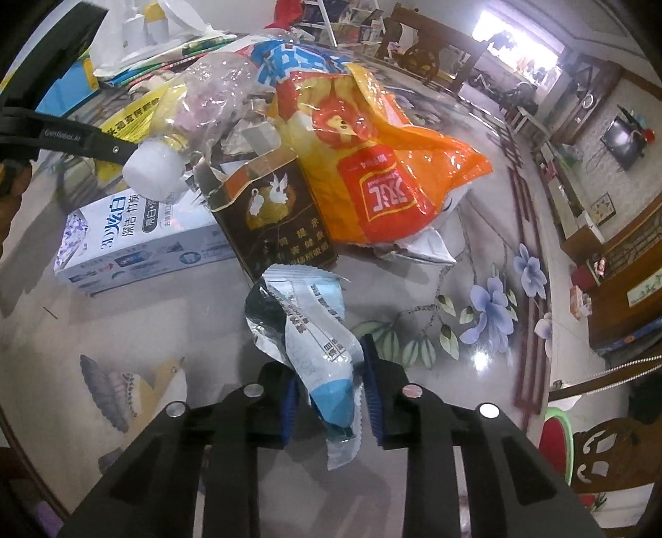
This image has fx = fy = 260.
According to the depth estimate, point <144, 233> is 10.6 centimetres from the camera.
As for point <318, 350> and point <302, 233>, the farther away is point <302, 233>.
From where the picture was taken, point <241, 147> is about 13.5 centimetres away.
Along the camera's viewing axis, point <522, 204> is 27.0 centimetres out.
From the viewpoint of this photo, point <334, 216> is 13.4 centimetres away.
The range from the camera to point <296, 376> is 8.9 centimetres.
